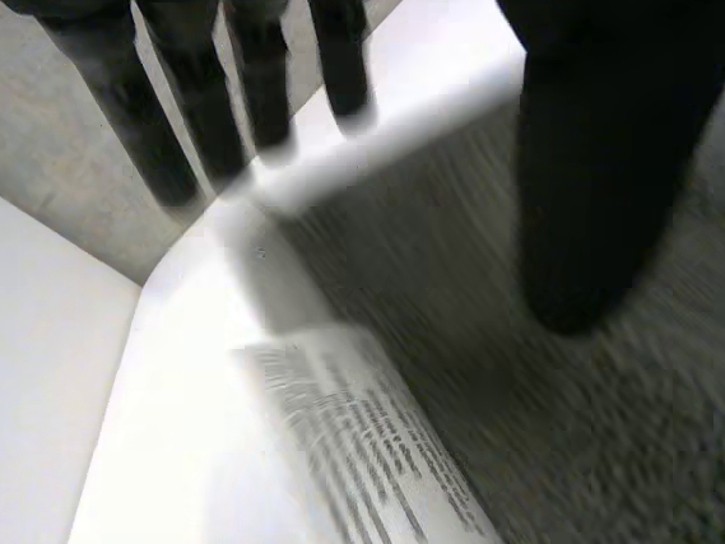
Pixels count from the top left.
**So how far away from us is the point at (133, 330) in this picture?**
The camera is 0.510 m from the point at (133, 330).

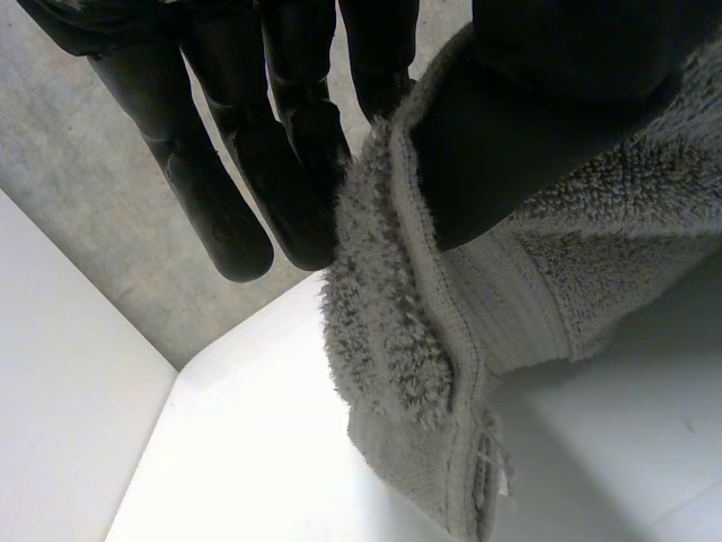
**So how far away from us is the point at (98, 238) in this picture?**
The camera is 0.616 m from the point at (98, 238).

